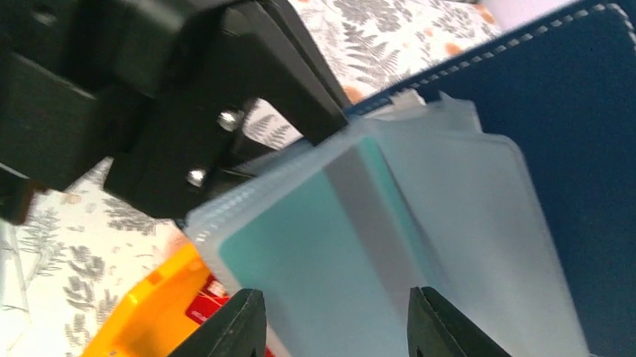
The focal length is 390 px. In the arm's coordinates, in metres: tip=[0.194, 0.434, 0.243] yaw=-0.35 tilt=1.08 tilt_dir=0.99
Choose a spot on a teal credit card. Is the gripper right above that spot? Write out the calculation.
Teal credit card: at (328, 258)
Where the gripper would land: (319, 322)
Gap right in the image ≈ -0.001 m
Gap up in the image ≈ 0.015 m
Image right, in the arm's axes = (cos(yaw), sin(yaw)) = (cos(-0.35), sin(-0.35)) = (0.939, -0.343)
Image up, in the arm's axes = (-sin(yaw), cos(yaw)) = (0.343, 0.939)
Move = gap right × image right + gap up × image up = -0.001 × (0.939, -0.343) + 0.015 × (0.343, 0.939) = (0.004, 0.014) m
Target = tip + move = (0.194, 0.434) + (0.004, 0.014) = (0.198, 0.448) m
Length of the move = √(0.004² + 0.014²) = 0.015 m
Lined up (within 0.02 m)? 0.015 < 0.02, so yes
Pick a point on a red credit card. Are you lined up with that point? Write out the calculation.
Red credit card: at (211, 299)
Where the gripper would land: (319, 322)
Gap right in the image ≈ -0.018 m
Gap up in the image ≈ 0.052 m
Image right, in the arm's axes = (cos(yaw), sin(yaw)) = (cos(-0.35), sin(-0.35)) = (0.939, -0.343)
Image up, in the arm's axes = (-sin(yaw), cos(yaw)) = (0.343, 0.939)
Move = gap right × image right + gap up × image up = -0.018 × (0.939, -0.343) + 0.052 × (0.343, 0.939) = (0.001, 0.055) m
Target = tip + move = (0.194, 0.434) + (0.001, 0.055) = (0.195, 0.489) m
Length of the move = √(0.001² + 0.055²) = 0.055 m
Lined up (within 0.02 m)? 0.055 ≥ 0.02, so no
